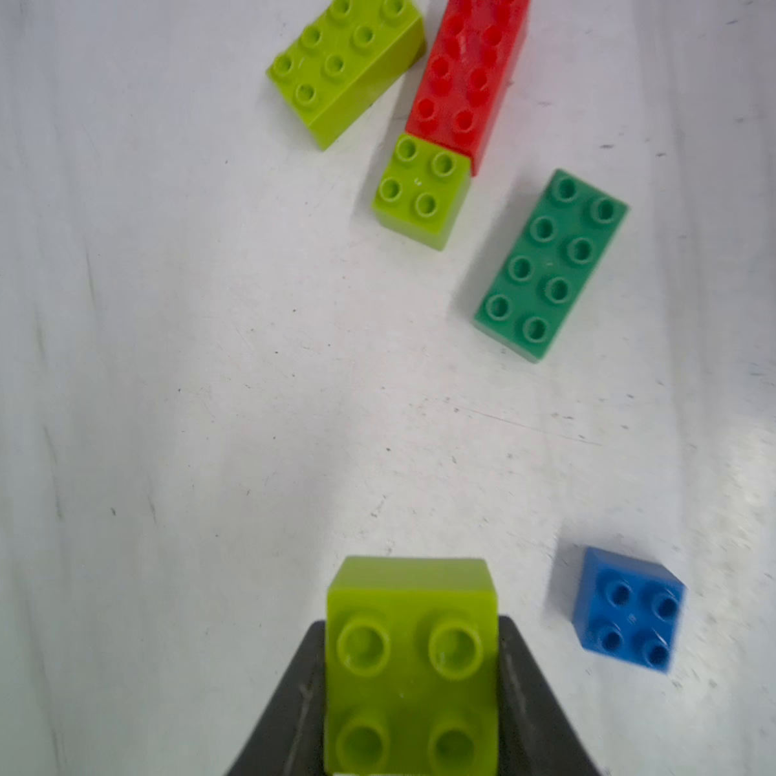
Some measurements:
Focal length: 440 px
how wide would u say the dark green brick seen at (573, 222) is
Measure in mm.
28 mm
Does the small lime brick seen at (422, 189) measure less than 50 mm from side to side?
yes
What's the range from the camera to the dark green brick seen at (573, 222)? Measure in mm.
156 mm
